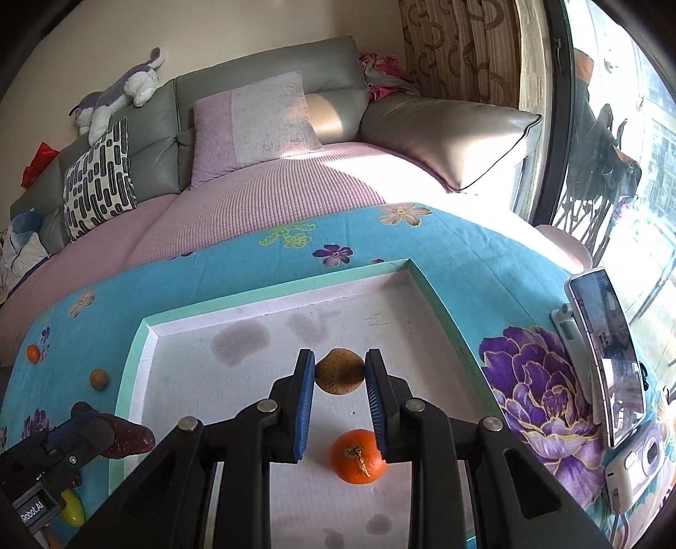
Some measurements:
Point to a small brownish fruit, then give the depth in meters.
(340, 370), 0.126 meters
